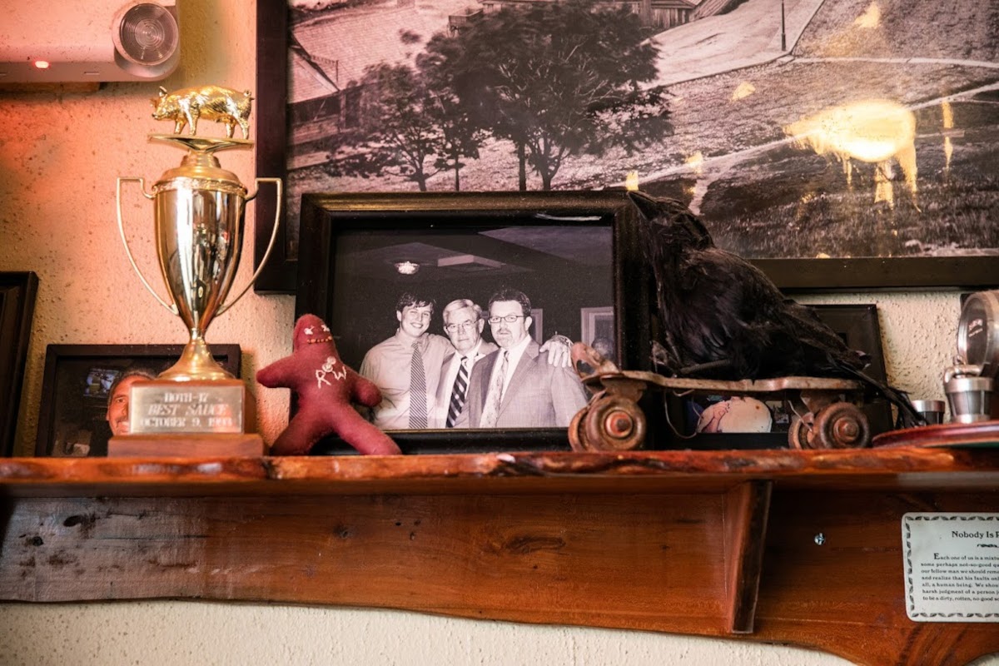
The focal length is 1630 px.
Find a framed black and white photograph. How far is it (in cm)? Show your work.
Position in the image: (479, 270)
Edge pixels: (299, 290), (646, 318)
Span in the image = sqrt((646 - 299)^2 + (318 - 290)^2) = 348 px
True span ≈ 30.7 cm
Distance from the camera = focal length * true span / span in the image = 1630 * 30.7 / 348 = 143.8 cm
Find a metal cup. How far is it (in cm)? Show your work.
Position in the image: (198, 243)
Edge pixels: (194, 379), (201, 136)
Span in the image = sqrt((201 - 194)^2 + (379 - 136)^2) = 243 px
True span ≈ 19.7 cm
Distance from the camera = focal length * true span / span in the image = 1630 * 19.7 / 243 = 132.1 cm
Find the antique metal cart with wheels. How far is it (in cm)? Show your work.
Position in the image: (628, 420)
Edge pixels: (589, 402), (865, 415)
Span in the image = sqrt((865 - 589)^2 + (415 - 402)^2) = 276 px
True span ≈ 22.3 cm
Distance from the camera = focal length * true span / span in the image = 1630 * 22.3 / 276 = 131.7 cm
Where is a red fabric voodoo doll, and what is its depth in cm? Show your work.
Position in the image: (324, 395)
Edge pixels: (295, 325), (360, 452)
Span in the image = sqrt((360 - 295)^2 + (452 - 325)^2) = 143 px
True span ≈ 11.9 cm
Distance from the camera = focal length * true span / span in the image = 1630 * 11.9 / 143 = 135.6 cm
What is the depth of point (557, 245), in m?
1.442
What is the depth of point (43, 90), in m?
1.524
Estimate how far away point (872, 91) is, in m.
1.496
